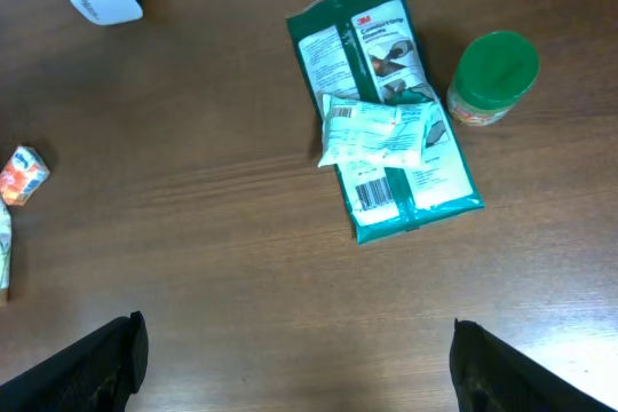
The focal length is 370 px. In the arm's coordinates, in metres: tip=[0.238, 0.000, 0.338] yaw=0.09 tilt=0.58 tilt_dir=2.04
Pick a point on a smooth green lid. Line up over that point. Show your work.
Smooth green lid: at (497, 69)
Going straight down, the gripper lands at: (361, 265)
Offset right in the picture ≈ 0.131 m
Offset up in the picture ≈ 0.184 m
Picture right, in the arm's axes = (cos(yaw), sin(yaw)) = (cos(0.09), sin(0.09)) = (0.996, 0.090)
Picture up, in the arm's axes = (-sin(yaw), cos(yaw)) = (-0.090, 0.996)
Move = offset right * picture right + offset up * picture up = 0.131 * (0.996, 0.090) + 0.184 * (-0.090, 0.996) = (0.114, 0.195) m
Goal = tip + move = (0.238, 0.000) + (0.114, 0.195) = (0.352, 0.195) m
Distance to move = sqrt(0.114^2 + 0.195^2) = 0.226 m
Lined up already (within 0.02 m)? 0.226 >= 0.02, so no
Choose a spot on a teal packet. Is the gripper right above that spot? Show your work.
Teal packet: at (355, 41)
Going straight down, the gripper lands at: (361, 265)
Offset right in the picture ≈ -0.001 m
Offset up in the picture ≈ 0.267 m
Picture right, in the arm's axes = (cos(yaw), sin(yaw)) = (cos(0.09), sin(0.09)) = (0.996, 0.090)
Picture up, in the arm's axes = (-sin(yaw), cos(yaw)) = (-0.090, 0.996)
Move = offset right * picture right + offset up * picture up = -0.001 * (0.996, 0.090) + 0.267 * (-0.090, 0.996) = (-0.025, 0.266) m
Goal = tip + move = (0.238, 0.000) + (-0.025, 0.266) = (0.213, 0.266) m
Distance to move = sqrt((-0.025)^2 + 0.266^2) = 0.267 m
Lined up (within 0.02 m)? 0.267 >= 0.02, so no
